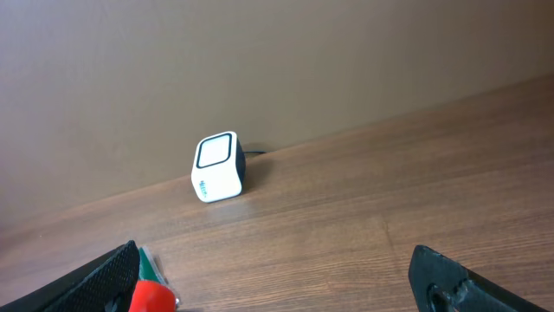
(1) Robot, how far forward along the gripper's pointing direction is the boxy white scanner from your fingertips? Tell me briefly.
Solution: Around 38.4 cm to go.
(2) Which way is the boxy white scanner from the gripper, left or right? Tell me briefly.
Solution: Should be left.
